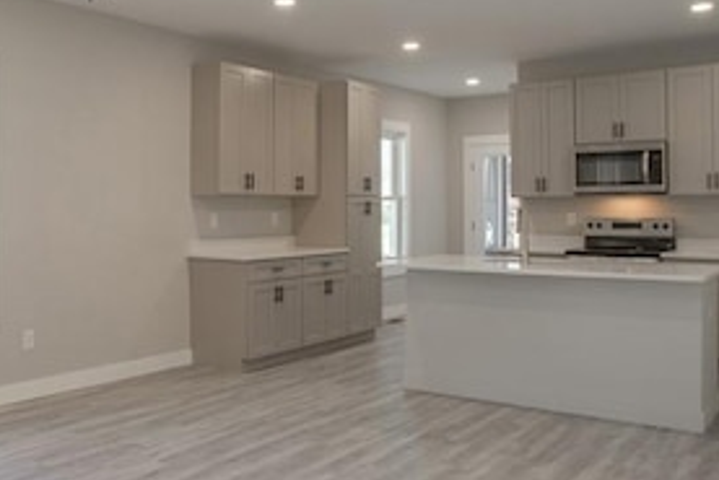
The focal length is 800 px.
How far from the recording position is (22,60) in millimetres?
5057

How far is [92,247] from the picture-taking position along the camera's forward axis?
559 centimetres

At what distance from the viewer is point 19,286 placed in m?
5.10

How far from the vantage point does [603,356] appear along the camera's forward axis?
4893 mm

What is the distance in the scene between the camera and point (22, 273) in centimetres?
511

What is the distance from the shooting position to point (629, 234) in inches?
283

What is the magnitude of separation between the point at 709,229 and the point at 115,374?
5020mm

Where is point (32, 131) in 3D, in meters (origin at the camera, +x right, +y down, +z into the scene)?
(-2.20, -0.73, 5.14)

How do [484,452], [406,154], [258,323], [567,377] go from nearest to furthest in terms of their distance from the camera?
1. [484,452]
2. [567,377]
3. [258,323]
4. [406,154]

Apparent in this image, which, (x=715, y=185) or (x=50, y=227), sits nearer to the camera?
(x=50, y=227)

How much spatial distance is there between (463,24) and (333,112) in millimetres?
1698

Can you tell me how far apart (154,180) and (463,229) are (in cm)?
494

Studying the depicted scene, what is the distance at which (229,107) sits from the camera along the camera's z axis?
6361 mm

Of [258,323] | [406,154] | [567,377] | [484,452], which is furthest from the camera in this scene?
[406,154]

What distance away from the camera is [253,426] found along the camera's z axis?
4644 millimetres

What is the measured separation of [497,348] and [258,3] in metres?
2.83

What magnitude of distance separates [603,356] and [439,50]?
11.1 feet

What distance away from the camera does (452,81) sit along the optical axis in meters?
8.92

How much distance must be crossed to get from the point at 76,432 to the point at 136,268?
174 centimetres

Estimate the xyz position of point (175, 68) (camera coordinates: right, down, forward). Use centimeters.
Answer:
(-150, -138, 625)

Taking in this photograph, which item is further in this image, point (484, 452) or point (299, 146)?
point (299, 146)

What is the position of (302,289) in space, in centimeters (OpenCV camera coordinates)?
(-50, 41, 673)

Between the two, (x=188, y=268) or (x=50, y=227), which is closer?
(x=50, y=227)
